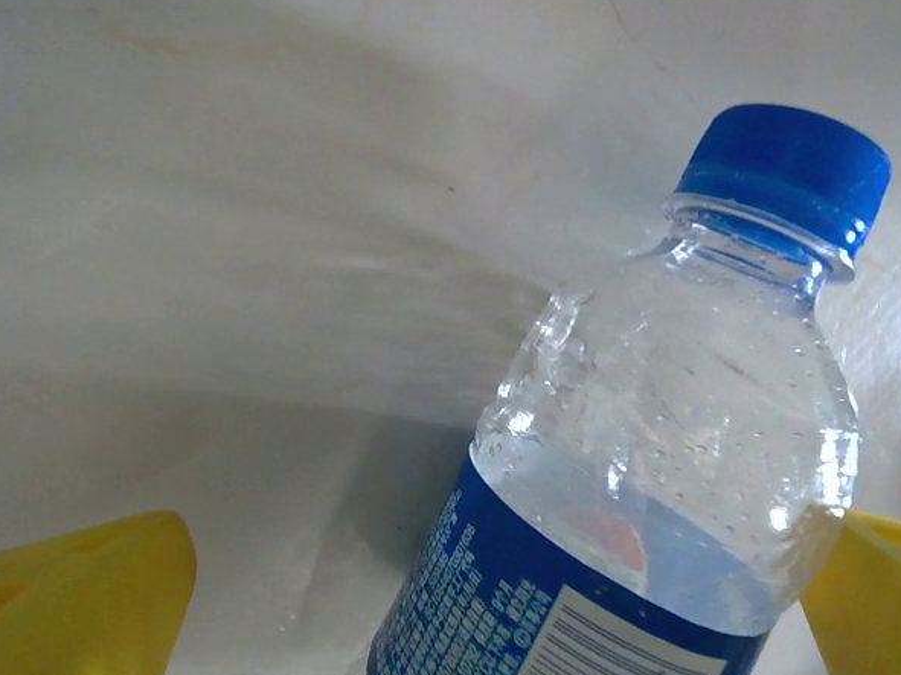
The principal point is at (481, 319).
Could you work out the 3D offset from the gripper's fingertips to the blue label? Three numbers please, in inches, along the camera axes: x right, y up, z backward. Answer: [0.0, -0.2, 0.4]
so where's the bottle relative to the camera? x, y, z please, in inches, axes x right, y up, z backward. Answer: [0.9, -0.9, -3.1]
